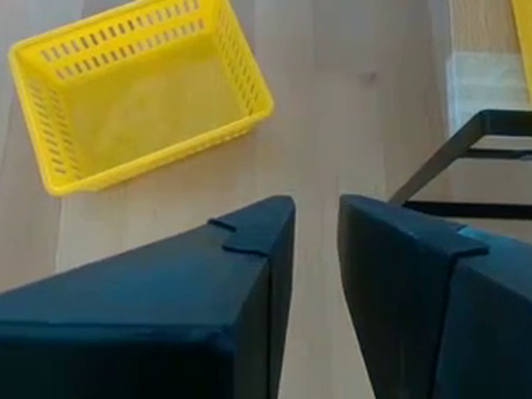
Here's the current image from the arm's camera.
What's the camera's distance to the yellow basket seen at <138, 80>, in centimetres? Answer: 41.7 cm.
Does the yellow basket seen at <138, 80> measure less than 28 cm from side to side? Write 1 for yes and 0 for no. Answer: 1
